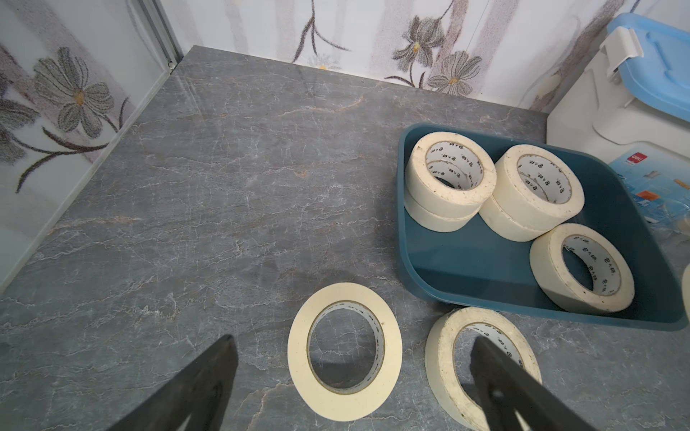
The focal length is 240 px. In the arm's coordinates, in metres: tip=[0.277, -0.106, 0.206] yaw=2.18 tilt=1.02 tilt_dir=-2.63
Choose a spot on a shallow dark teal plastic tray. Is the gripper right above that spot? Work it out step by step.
Shallow dark teal plastic tray: pixel (466, 268)
Spot straight below the gripper: (321, 361)
Offset right in the picture ~ 0.193 m
Offset up in the picture ~ 0.105 m
Picture right, in the arm's axes = (cos(yaw), sin(yaw)) = (cos(2.18), sin(2.18)) = (-0.572, 0.820)
Picture up, in the arm's axes = (-sin(yaw), cos(yaw)) = (-0.820, -0.572)
Move = offset right * picture right + offset up * picture up = 0.193 * (-0.572, 0.820) + 0.105 * (-0.820, -0.572) = (-0.196, 0.098) m
New position = tip + move = (0.277, -0.106) + (-0.196, 0.098) = (0.081, -0.008) m
Length of the move = sqrt((-0.196)**2 + 0.098**2) = 0.219 m
Lined up (within 0.02 m)? 0.219 >= 0.02, so no
